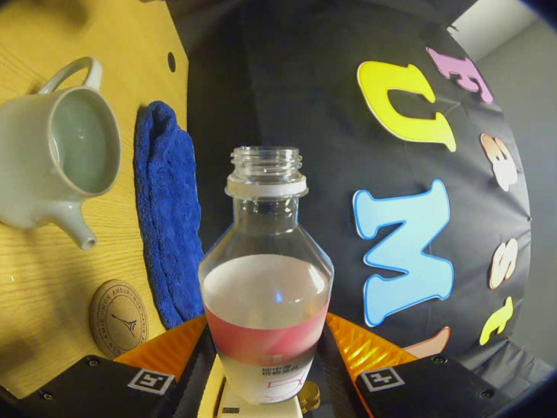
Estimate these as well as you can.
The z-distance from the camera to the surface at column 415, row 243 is 0.487 metres.
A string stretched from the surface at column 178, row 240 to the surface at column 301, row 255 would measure 0.255 metres.
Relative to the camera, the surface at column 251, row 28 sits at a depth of 0.461 metres.
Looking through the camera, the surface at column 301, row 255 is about 0.089 metres away.
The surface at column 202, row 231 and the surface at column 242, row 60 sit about 0.477 metres from each other.
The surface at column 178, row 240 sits 0.299 metres from the camera.
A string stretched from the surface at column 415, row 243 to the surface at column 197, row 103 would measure 0.609 metres.
